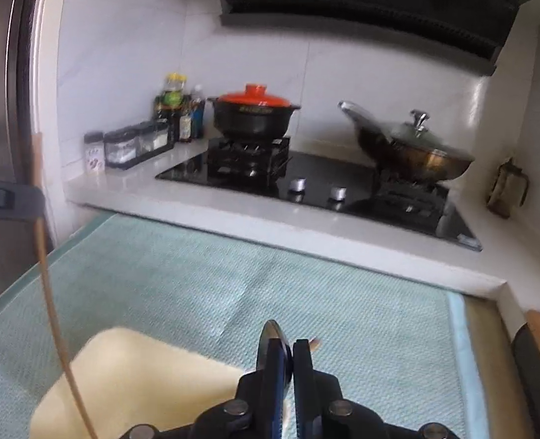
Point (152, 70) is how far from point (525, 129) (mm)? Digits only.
1275
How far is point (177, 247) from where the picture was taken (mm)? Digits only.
538
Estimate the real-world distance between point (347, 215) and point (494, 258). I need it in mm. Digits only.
337
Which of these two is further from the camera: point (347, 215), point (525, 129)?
point (525, 129)
